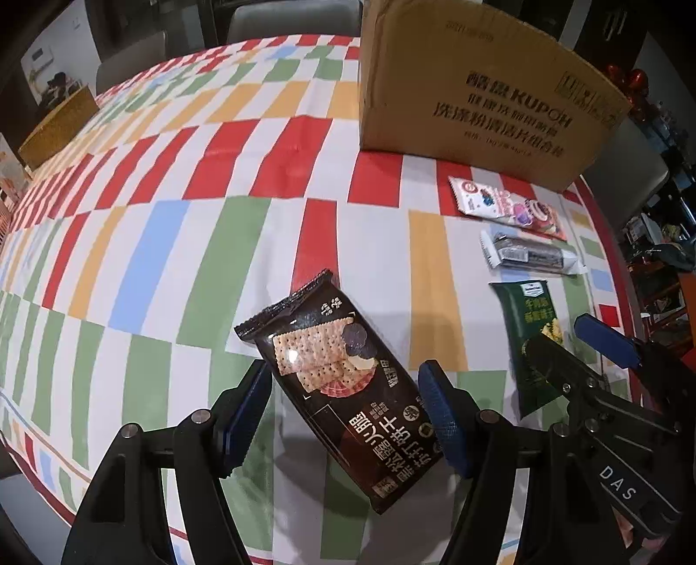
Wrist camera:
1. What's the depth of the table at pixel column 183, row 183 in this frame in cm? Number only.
18.5
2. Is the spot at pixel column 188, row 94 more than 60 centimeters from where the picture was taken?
No
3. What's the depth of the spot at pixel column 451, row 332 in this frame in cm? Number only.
14.9
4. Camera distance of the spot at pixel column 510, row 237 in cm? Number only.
16.1
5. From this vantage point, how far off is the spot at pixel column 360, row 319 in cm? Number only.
13.6
